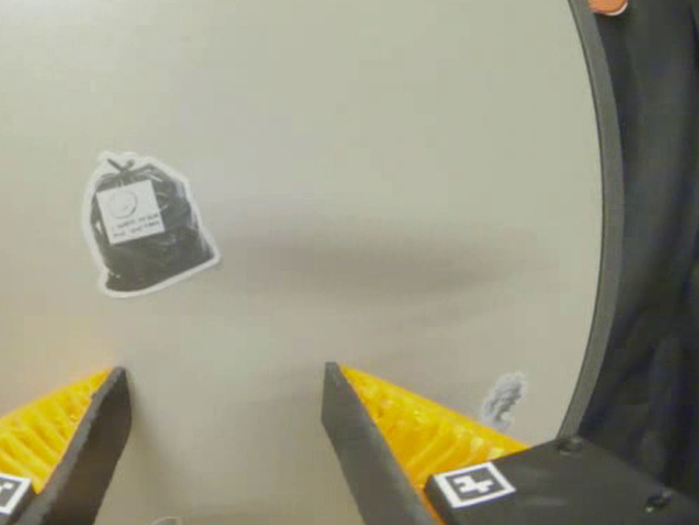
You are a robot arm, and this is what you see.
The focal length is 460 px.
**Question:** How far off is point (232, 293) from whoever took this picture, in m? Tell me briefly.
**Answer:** Point (232, 293) is at a depth of 0.159 m.

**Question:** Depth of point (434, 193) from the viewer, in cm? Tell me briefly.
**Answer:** In this image, the depth of point (434, 193) is roughly 18.0 cm.

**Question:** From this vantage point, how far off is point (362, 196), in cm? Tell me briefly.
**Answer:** Measured from the camera, point (362, 196) is 17.0 cm away.

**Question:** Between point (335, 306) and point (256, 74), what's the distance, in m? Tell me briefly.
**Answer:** As the crow flies, point (335, 306) to point (256, 74) is 0.103 m.

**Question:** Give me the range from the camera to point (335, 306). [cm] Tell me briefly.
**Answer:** Relative to the camera, point (335, 306) sits at a depth of 17.4 cm.

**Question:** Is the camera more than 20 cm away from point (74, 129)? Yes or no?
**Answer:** no

